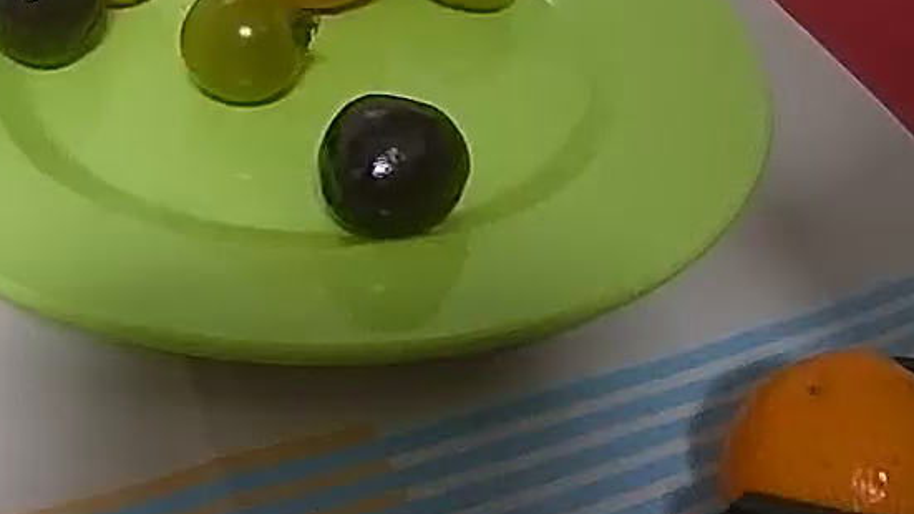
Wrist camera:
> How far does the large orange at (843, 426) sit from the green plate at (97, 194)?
5.5 inches or so.
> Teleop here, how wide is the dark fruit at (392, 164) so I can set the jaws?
roughly 1.1 inches
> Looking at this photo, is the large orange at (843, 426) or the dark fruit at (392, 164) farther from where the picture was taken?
Probably the dark fruit.
